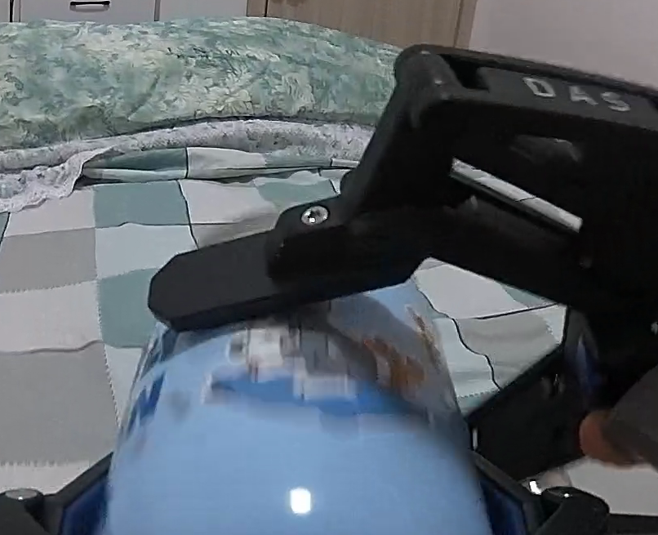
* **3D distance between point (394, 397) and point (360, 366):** 0.009 metres
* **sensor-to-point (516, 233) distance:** 0.111 metres
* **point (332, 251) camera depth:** 0.108 metres
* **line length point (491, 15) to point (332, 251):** 2.387 metres
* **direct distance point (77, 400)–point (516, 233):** 0.338 metres
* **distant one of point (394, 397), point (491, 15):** point (491, 15)
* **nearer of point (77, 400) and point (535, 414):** point (535, 414)
